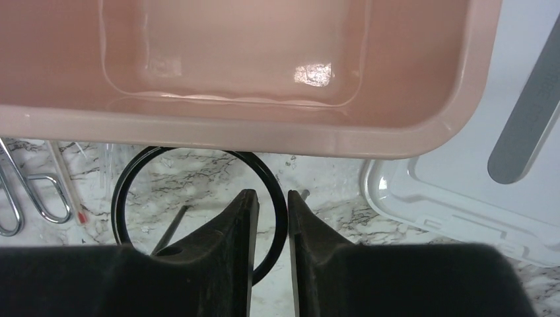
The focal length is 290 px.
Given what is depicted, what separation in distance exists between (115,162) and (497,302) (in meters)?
0.281

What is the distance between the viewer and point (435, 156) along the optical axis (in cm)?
23.8

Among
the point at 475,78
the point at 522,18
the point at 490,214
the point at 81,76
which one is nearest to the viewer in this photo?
the point at 475,78

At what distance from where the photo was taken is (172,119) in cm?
10.2

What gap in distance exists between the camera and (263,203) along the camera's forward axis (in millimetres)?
262

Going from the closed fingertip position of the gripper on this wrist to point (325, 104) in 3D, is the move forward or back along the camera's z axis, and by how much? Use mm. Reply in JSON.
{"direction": "forward", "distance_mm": 86}

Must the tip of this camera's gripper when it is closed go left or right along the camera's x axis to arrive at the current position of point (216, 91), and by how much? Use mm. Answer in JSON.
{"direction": "left", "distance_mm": 49}

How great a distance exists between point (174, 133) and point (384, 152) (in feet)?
0.251

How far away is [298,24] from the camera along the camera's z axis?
226 millimetres

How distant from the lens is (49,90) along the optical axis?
0.146 meters

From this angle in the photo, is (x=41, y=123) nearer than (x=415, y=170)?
Yes

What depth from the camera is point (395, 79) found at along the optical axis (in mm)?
148

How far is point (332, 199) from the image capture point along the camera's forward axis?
0.261 metres

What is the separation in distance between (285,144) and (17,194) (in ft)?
0.951

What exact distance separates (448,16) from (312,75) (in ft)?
0.431

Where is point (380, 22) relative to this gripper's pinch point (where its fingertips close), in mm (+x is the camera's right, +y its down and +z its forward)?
(68, -106, 31)

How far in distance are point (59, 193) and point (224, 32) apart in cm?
20.7

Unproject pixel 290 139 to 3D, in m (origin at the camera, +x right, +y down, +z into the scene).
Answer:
(0.003, -0.008, 0.104)

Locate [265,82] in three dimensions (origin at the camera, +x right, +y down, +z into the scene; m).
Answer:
(-0.013, -0.064, 0.234)

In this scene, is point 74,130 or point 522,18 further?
point 522,18

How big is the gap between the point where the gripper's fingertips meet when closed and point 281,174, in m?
0.108

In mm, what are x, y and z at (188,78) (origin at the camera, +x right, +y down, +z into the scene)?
(-76, -67, 234)

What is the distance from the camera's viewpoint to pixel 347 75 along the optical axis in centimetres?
22.8

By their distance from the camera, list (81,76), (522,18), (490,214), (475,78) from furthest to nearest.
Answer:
(490,214) → (522,18) → (81,76) → (475,78)

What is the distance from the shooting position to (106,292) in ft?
0.109

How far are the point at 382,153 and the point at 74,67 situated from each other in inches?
7.06

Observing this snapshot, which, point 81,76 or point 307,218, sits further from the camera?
point 81,76
